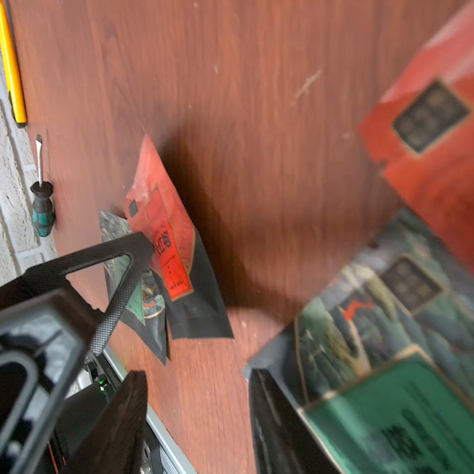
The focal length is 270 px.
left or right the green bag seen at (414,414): right
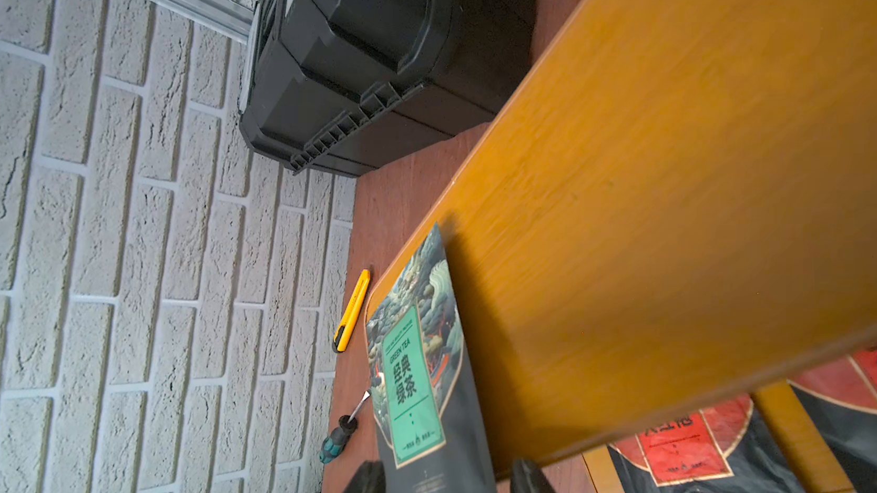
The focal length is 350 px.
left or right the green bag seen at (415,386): left
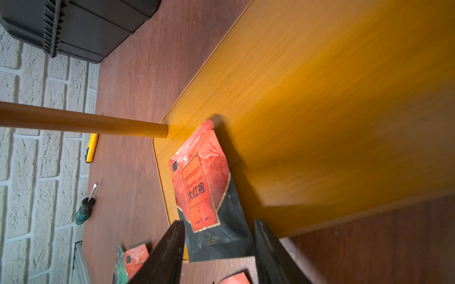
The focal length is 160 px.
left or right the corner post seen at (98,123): left
